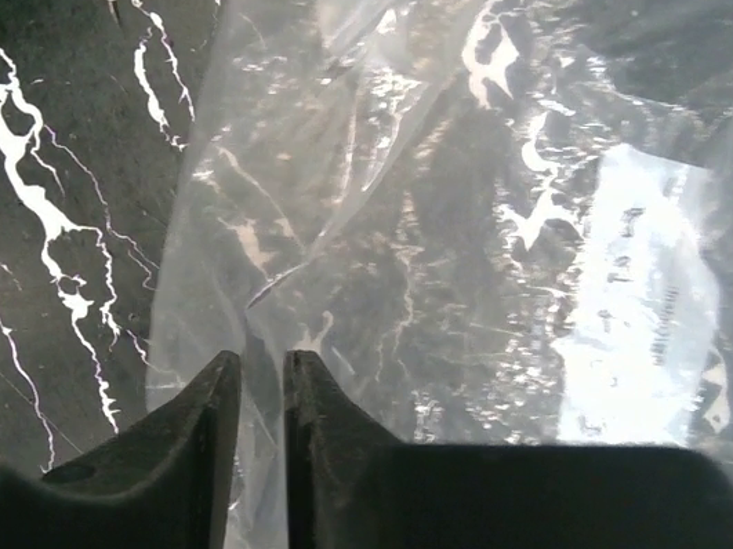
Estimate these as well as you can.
From where the picture was taken, the spot at 525,475 is about 35 mm away.
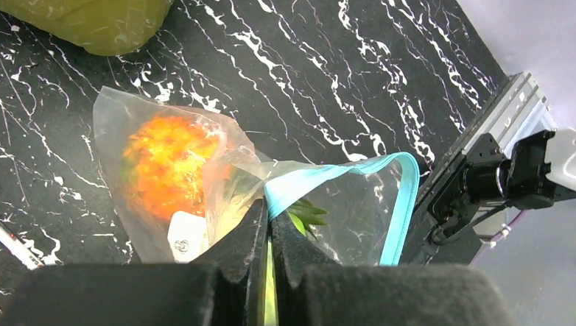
From where the picture was taken, the spot at 454,203 is about 490 mm away.
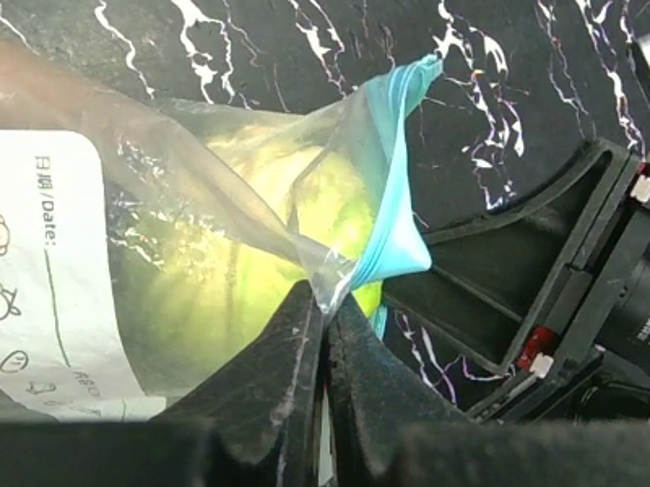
From where the picture was taken, the spot at 467,340 is about 298 mm away.
